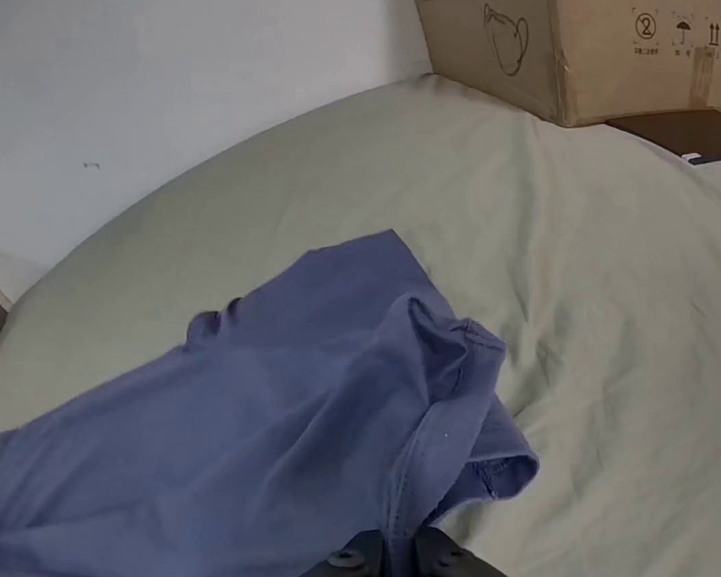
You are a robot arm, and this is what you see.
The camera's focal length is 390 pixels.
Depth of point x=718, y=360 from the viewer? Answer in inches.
Somewhere near 6.5 in.
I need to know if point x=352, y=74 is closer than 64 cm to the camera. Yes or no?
no
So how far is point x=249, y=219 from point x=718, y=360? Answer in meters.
It comes to 0.514 m.
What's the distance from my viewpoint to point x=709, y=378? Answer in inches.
Looks like 6.3 in.
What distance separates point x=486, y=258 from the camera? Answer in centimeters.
I'd say 29.3 cm.
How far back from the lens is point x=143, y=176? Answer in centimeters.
It's about 95.7 cm away.
